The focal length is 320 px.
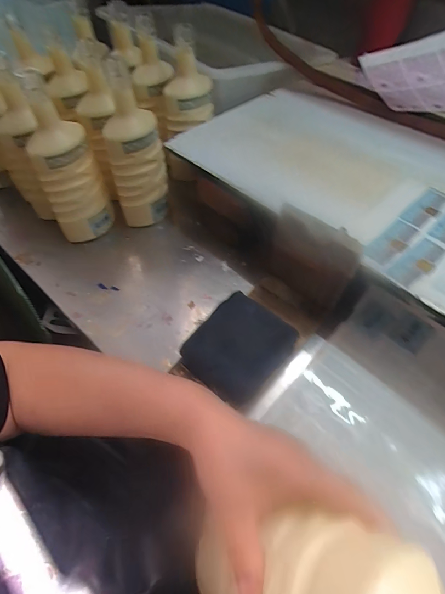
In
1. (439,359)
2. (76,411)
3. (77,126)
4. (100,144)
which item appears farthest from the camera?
(100,144)

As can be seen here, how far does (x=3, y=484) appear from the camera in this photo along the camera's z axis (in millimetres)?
244

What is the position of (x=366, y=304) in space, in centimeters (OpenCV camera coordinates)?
(21.6, 1.2, 48.6)

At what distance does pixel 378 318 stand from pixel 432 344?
77 mm

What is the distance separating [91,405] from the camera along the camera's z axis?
28.2 centimetres

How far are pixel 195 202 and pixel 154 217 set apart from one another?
8.0cm

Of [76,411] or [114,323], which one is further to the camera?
[114,323]

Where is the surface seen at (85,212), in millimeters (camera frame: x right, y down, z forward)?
(-226, -140, 536)

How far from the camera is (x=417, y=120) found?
0.593m

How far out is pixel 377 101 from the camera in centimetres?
61.6

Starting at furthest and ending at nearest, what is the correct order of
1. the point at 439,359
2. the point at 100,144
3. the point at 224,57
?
the point at 224,57 → the point at 100,144 → the point at 439,359

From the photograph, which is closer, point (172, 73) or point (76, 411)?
point (76, 411)

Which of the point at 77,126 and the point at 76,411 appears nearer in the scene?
the point at 76,411

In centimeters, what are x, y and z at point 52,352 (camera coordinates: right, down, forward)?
(-16.9, 5.5, 32.1)

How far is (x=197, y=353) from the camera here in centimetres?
41.8

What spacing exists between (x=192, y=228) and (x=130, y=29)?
12.94 inches

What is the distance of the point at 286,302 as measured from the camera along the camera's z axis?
1.646 feet

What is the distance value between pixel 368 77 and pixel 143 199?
564 millimetres

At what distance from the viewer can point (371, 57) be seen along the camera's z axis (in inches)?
27.10

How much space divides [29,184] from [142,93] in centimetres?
24.6

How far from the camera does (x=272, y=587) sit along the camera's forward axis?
19.3cm

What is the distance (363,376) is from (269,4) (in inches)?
31.54

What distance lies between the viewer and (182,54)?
20.20 inches
